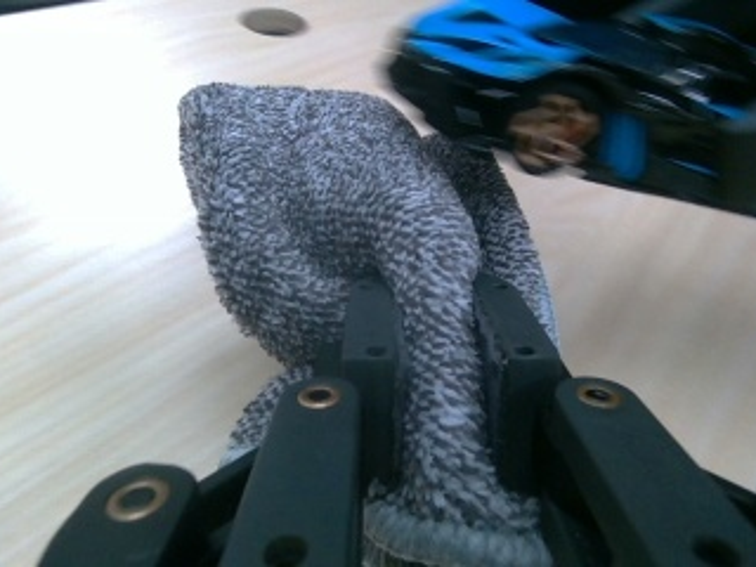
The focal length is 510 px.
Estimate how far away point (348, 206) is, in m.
0.096
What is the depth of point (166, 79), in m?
0.311
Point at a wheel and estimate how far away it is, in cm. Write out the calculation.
Location: (556, 126)
Edge pixels: (511, 139), (600, 113)
Apparent span = sqrt((600 - 511)^2 + (139 - 113)^2) = 93 px
True span: about 1.9 cm
Distance from the camera = focal length * true span / apparent span = 510 * 1.9 / 93 = 10.4 cm
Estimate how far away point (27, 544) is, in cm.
14.4
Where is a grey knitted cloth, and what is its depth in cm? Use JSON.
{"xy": [336, 199], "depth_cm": 9.7}
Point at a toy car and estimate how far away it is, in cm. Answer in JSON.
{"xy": [639, 100], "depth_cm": 10.8}
